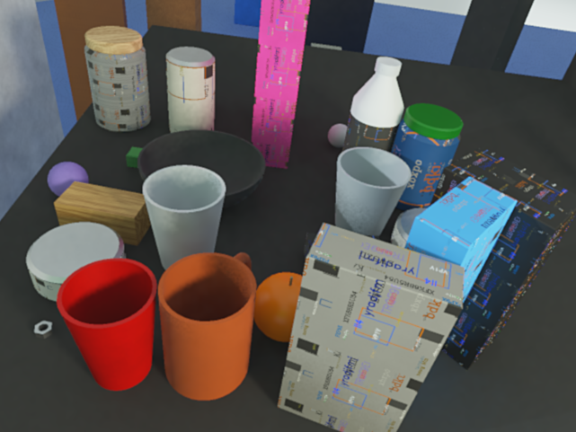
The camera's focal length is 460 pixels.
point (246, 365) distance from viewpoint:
15.6 inches
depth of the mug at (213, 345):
13.2 inches
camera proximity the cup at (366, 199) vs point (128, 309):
point (128, 309)
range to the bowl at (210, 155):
25.1 inches
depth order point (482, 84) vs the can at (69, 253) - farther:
point (482, 84)
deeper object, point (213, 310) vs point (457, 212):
point (213, 310)
